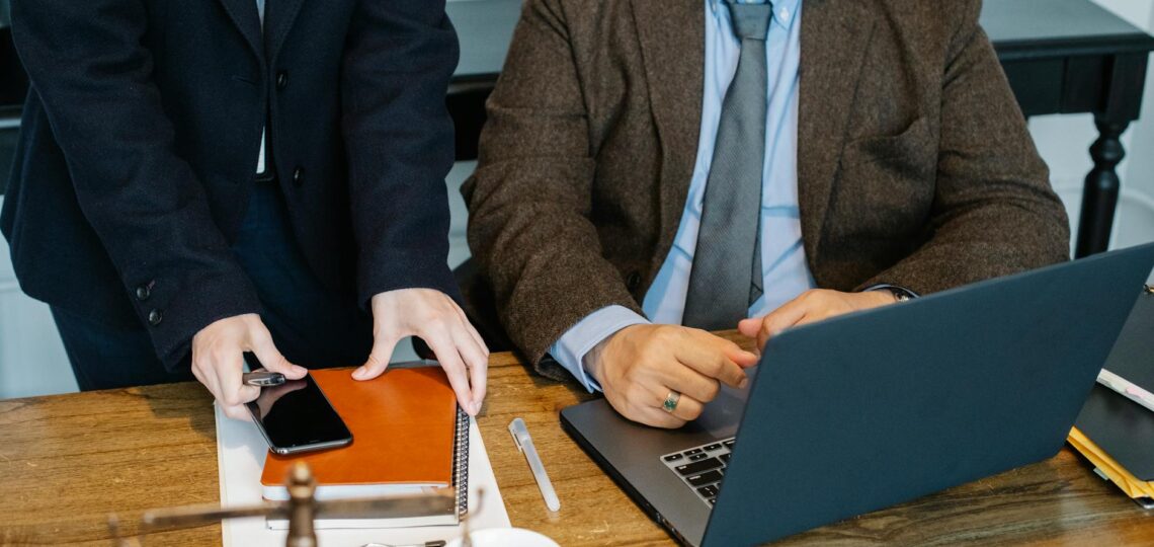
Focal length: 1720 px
The estimated depth of the spiral notebook located at [386, 448] from the camera is 4.7 ft.
The range from the camera to the black smartphone is 4.8 ft.
The real-world width of the black smartphone is close to 0.2 ft.
For the spiral notebook located at [386, 448], the width is 0.5 ft.
Side to side, the width of the shirt cuff located at [590, 339] is about 0.3 ft.
